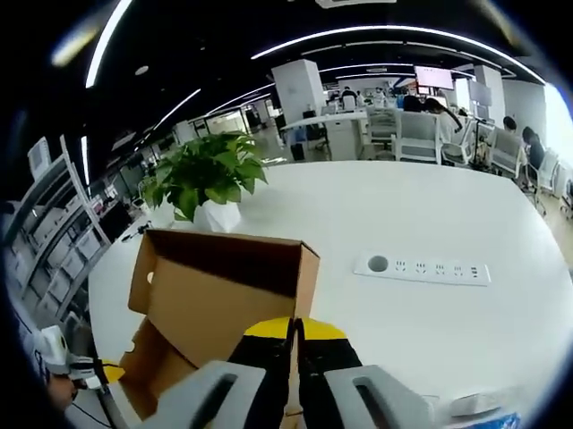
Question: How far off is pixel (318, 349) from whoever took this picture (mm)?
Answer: It's 72 millimetres away.

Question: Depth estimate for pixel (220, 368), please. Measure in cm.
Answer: Looks like 5.4 centimetres.

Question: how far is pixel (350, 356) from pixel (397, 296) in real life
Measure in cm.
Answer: About 26.1 centimetres apart.

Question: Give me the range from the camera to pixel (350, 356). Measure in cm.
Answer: The camera is 6.5 centimetres from pixel (350, 356).

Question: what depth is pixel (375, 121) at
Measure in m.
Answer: Somewhere near 2.275 metres.

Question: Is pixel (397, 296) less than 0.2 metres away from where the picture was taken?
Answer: no

